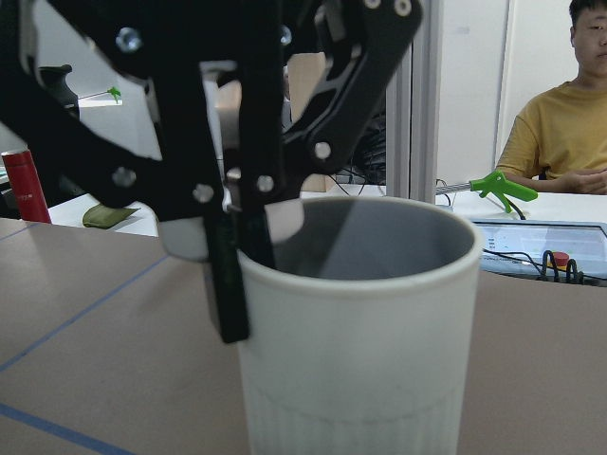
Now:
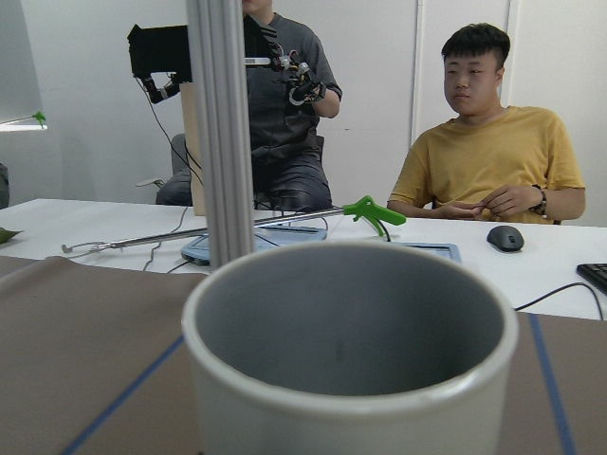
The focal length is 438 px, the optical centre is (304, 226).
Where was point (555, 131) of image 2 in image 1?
out of view
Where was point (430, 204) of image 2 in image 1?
[537, 176]
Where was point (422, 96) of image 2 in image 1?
[514, 57]
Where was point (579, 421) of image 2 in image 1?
out of view
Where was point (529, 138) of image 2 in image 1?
out of view
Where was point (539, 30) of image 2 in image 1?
out of view
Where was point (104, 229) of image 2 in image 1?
hidden
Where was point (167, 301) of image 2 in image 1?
hidden
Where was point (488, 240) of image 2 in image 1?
out of view
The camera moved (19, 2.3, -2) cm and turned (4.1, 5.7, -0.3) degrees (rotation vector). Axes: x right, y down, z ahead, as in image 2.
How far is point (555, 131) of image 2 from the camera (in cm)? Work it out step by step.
Match in image 1: out of view, so can't triangulate
Estimated depth ≈ 136.9 cm
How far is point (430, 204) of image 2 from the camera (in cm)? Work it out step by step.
Match in image 1: (537, 176)
Lens distortion: small
Without the rotation = (537, 176) rotated by (-4.1, -5.7, 0.3) degrees = (483, 210)
Parallax in x = 483 - 430 = 53 px
Pixels from centre = 483 - 304 = 179 px
Depth = (focal length * move right - pixels from centre * move ahead) / parallax = (438 * 19 - 179 * (-2)) / 53 = (8322 - (-358)) / 53 = 8680 / 53 = 163.8 cm
